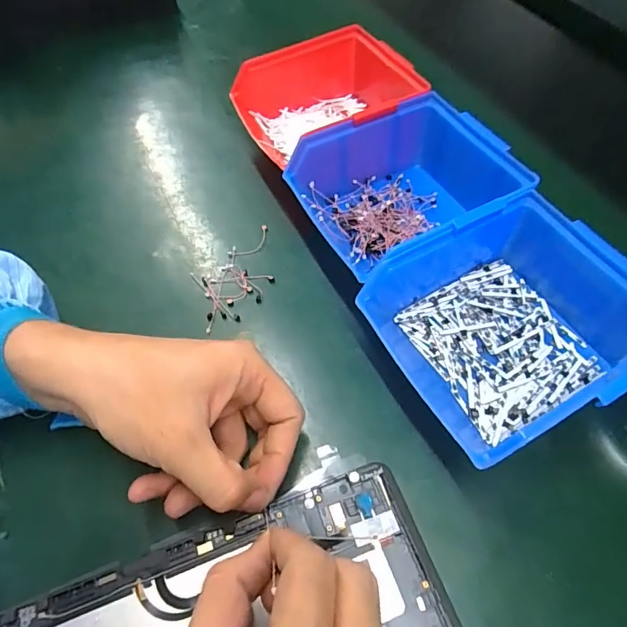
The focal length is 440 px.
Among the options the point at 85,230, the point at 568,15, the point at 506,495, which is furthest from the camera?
the point at 568,15

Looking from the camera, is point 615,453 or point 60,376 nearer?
point 60,376

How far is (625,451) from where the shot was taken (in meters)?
0.26

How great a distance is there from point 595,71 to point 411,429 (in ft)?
1.86

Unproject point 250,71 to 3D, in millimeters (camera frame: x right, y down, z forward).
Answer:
(-54, -207, 378)

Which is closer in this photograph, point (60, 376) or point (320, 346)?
point (60, 376)

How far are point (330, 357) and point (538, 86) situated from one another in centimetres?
55.5

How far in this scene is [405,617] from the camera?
0.660 feet

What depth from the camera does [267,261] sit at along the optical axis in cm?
34.2

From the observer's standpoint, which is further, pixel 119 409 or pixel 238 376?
pixel 238 376

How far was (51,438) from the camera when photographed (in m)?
0.28

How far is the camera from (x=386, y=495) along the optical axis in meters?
0.23

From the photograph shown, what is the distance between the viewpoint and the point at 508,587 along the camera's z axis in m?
0.23

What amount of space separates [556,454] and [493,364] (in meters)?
0.06

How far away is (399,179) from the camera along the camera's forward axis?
376 mm

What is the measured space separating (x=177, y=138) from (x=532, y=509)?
0.42m

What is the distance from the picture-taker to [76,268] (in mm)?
340

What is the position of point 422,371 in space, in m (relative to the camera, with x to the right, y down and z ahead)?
(0.071, 0.038, 0.289)

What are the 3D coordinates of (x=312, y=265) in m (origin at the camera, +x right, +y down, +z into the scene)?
(-0.001, -0.037, 0.337)

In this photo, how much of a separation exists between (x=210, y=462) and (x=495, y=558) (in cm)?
16.2

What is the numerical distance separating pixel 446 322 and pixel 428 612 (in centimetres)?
17.0

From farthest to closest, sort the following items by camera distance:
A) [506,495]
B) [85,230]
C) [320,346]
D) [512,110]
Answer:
[512,110] → [85,230] → [320,346] → [506,495]

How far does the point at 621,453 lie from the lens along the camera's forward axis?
25.5 centimetres
